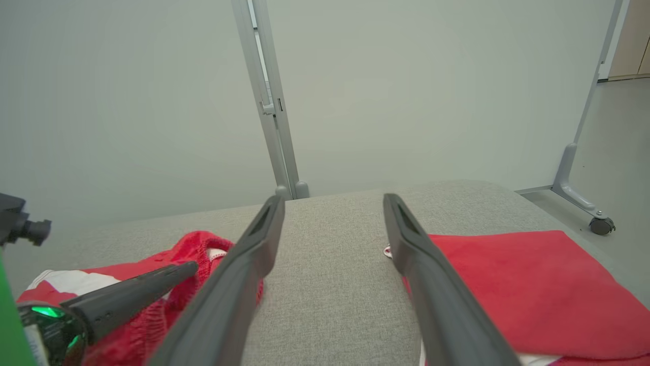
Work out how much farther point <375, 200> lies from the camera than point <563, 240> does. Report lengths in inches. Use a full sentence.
Measured from the camera, point <375, 200> sits behind point <563, 240> by 6.8 inches.
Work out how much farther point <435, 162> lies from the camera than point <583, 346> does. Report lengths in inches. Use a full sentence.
Measured from the camera, point <435, 162> sits behind point <583, 346> by 19.8 inches.
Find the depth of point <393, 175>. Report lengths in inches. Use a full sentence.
The distance between the lens and point <393, 175> is 27.5 inches.
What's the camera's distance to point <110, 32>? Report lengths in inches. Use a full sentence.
Looking through the camera, point <110, 32> is about 21.1 inches away.
